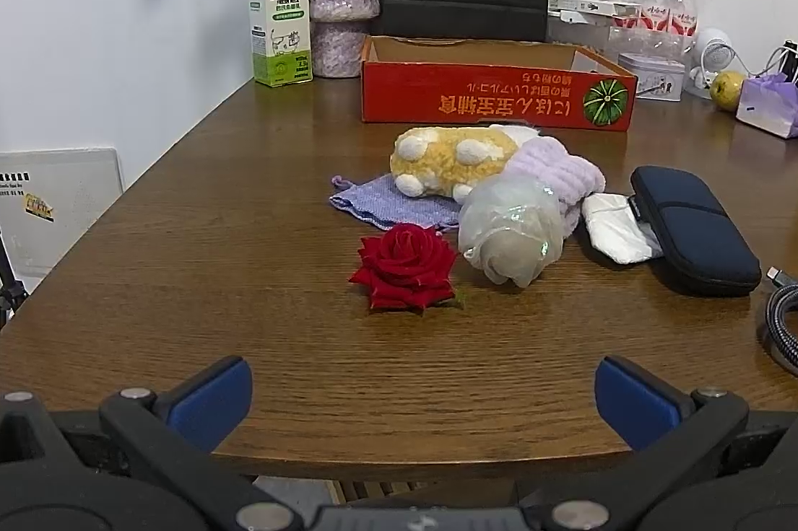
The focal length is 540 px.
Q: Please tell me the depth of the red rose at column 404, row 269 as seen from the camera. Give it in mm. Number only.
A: 291
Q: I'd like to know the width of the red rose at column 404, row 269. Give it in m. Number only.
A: 0.051
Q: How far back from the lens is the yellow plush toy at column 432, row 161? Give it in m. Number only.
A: 0.400
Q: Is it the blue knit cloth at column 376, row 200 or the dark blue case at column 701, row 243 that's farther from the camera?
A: blue knit cloth
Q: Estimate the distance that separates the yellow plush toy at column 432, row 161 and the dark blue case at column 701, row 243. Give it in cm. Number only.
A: 20.1
